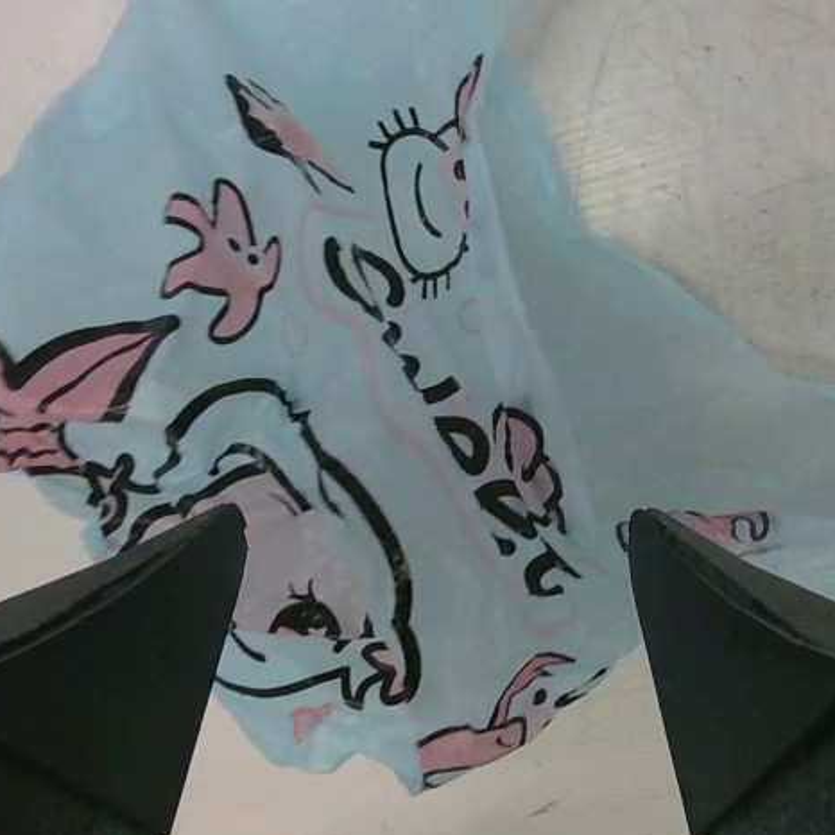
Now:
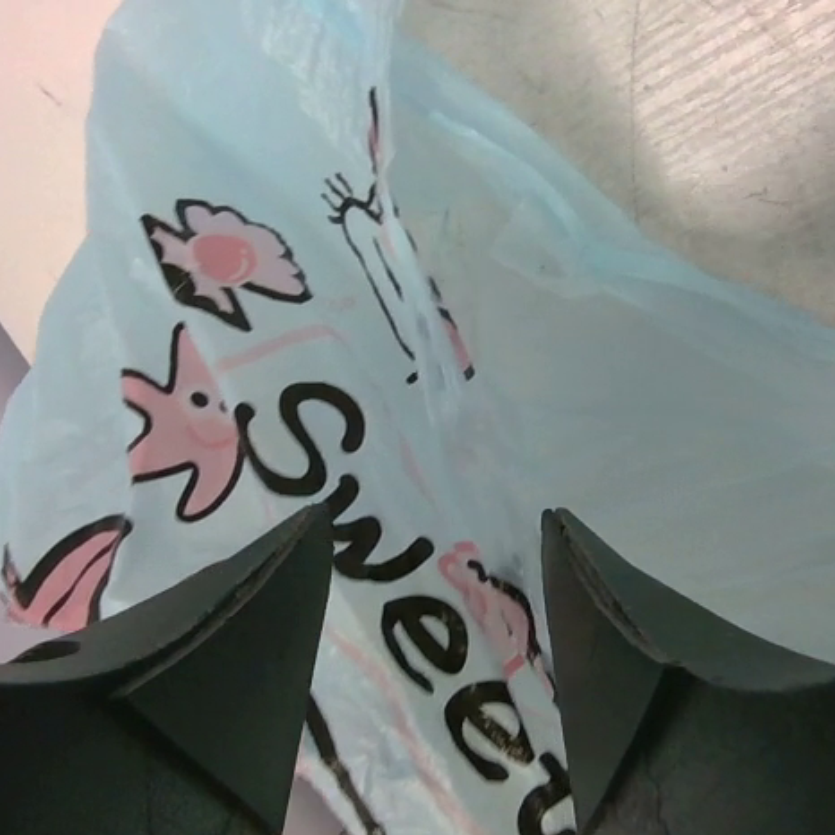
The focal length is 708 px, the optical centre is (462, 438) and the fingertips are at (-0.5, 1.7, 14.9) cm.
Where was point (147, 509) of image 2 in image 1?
[190, 317]
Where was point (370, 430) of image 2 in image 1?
[408, 296]
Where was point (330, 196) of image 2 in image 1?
[388, 124]
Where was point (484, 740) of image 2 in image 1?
[501, 524]
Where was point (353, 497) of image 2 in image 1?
[398, 338]
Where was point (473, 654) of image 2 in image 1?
[492, 463]
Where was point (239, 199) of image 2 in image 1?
[293, 101]
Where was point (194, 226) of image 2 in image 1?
[268, 102]
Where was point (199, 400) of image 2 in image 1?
[234, 245]
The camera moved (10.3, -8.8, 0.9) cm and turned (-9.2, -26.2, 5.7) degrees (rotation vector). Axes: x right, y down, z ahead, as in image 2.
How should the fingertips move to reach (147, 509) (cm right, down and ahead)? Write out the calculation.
Match in image 1: (190, 317)
Lens distortion: small
Without the rotation = (190, 317) rotated by (9.2, 26.2, -5.7) degrees = (507, 218)
Parallax in x = 507 − 147 = 360 px
Pixels from centre = 507 − 462 = 45 px
Depth = (focal length × move right − pixels from centre × move ahead) ÷ parallax = (708 × 10.3 − 45 × 0.9) ÷ 360 = (7292.4 − 40.5) ÷ 360 = 7251.9 ÷ 360 = 20.1 cm
Right of the camera = (x − centre x) × depth ÷ focal length = (147 − 462) × 20.1 ÷ 708 = -8.9 cm
Down from the camera = (y − centre y) × depth ÷ focal length = (509 − 438) × 20.1 ÷ 708 = 2.0 cm
From the fingertips = (right, down, depth) − fingertips = (-8.9, 2.0, 20.1) − (-0.5, 1.7, 14.9) = (-8.4, 0.3, 5.2) cm
Between the fingers? no
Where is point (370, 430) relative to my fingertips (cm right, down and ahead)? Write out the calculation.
Match in image 1: (408, 296)
Lens distortion: small
Without the rotation = (408, 296) rotated by (9.2, 26.2, -5.7) degrees = (729, 145)
Parallax in x = 729 − 370 = 359 px
Pixels from centre = 729 − 462 = 267 px
Depth = (focal length × move right − pixels from centre × move ahead) ÷ parallax = (708 × 10.3 − 267 × 0.9) ÷ 359 = (7292.4 − 240.3) ÷ 359 = 7052.1 ÷ 359 = 19.6 cm
Right of the camera = (x − centre x) × depth ÷ focal length = (370 − 462) × 19.6 ÷ 708 = -2.5 cm
Down from the camera = (y − centre y) × depth ÷ focal length = (430 − 438) × 19.6 ÷ 708 = -0.2 cm
From the fingertips = (right, down, depth) − fingertips = (-2.5, -0.2, 19.6) − (-0.5, 1.7, 14.9) = (-2.0, -1.9, 4.7) cm
Between the fingers? no
